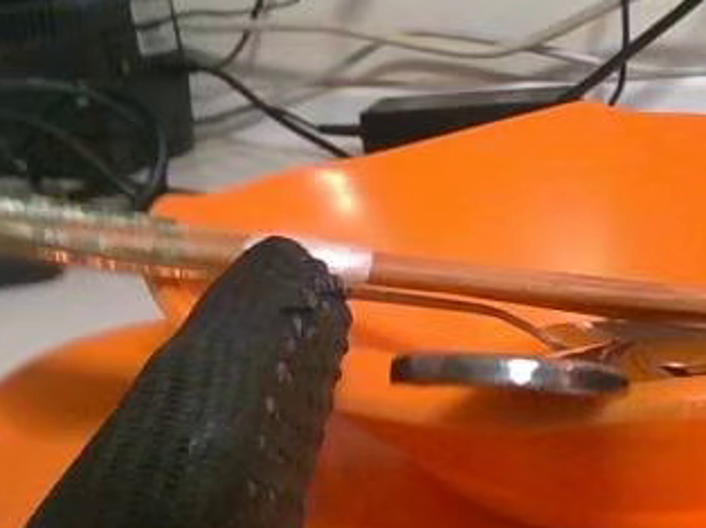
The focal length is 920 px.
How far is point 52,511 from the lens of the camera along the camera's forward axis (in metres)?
0.067

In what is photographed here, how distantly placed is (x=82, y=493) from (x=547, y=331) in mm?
139

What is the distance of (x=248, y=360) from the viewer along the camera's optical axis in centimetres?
7.8

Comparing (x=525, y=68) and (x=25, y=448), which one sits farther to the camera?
(x=525, y=68)

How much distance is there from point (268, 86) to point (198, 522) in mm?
577

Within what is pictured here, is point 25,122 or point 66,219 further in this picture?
point 25,122

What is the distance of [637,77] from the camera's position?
0.531 meters

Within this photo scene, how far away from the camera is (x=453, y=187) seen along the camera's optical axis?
0.894 feet

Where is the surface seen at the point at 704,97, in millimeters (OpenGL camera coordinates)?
(209, 99, -511)

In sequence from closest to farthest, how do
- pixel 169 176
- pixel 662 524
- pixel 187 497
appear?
pixel 187 497, pixel 662 524, pixel 169 176

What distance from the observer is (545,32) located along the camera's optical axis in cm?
52.4

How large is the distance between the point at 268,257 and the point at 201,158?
1.695ft

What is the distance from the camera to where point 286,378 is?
0.262 feet

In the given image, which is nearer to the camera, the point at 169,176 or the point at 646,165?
the point at 646,165

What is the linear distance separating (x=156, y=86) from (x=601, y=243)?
399mm

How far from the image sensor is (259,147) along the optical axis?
2.002 feet

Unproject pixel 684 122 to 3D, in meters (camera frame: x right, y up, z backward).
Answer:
(0.103, 0.044, -0.267)

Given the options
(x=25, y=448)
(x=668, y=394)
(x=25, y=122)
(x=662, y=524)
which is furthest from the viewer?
(x=25, y=122)

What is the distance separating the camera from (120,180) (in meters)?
0.469

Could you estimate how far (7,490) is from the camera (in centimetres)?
21.0

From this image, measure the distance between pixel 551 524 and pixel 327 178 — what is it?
0.405 feet

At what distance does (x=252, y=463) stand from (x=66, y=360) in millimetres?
204

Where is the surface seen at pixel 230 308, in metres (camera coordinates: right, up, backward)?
(-0.011, -0.004, -0.086)
